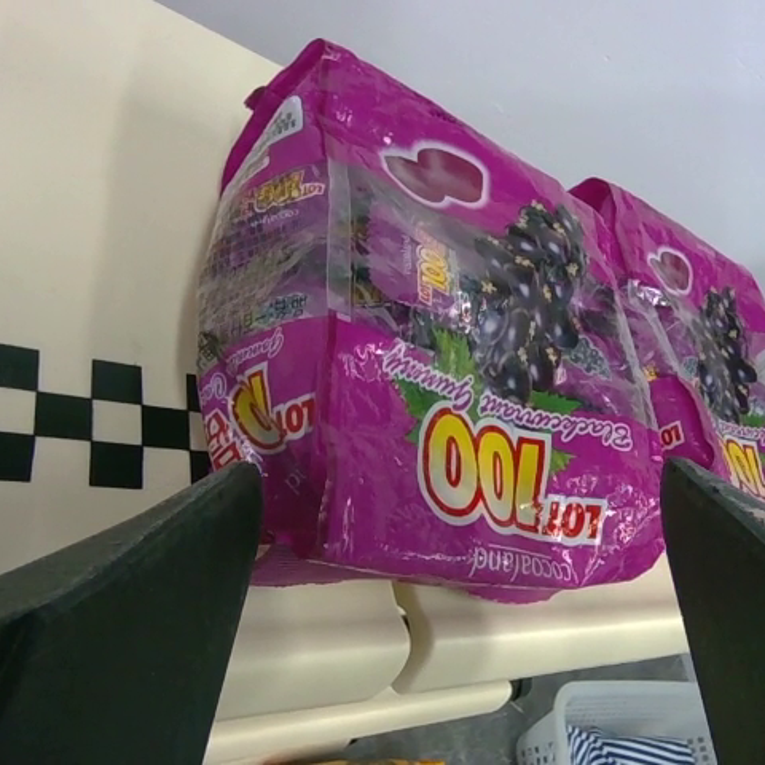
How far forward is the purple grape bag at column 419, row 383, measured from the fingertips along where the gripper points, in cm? About 3.0cm along the axis.
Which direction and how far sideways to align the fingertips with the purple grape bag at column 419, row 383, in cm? I'd say 1.0cm to the left.
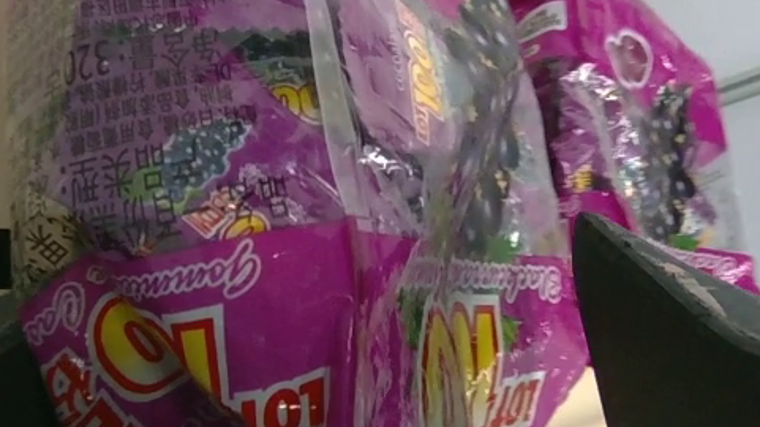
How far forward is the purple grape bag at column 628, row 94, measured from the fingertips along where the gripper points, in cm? About 9.8cm along the axis.
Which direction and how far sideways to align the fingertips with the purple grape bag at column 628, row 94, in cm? I'd say 9.7cm to the right.
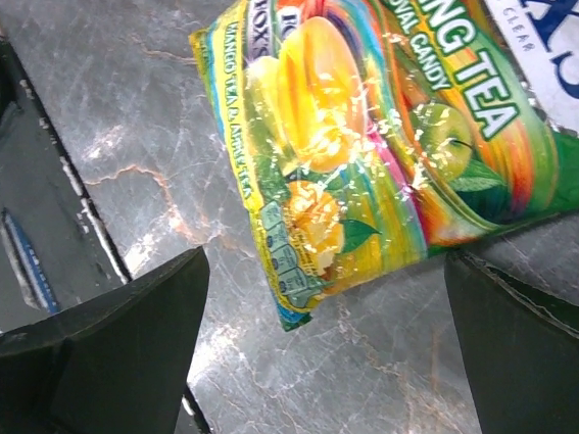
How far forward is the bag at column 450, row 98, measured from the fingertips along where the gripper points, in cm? About 2.5cm along the axis.
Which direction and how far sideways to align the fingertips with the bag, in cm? I'd say 3.7cm to the right.
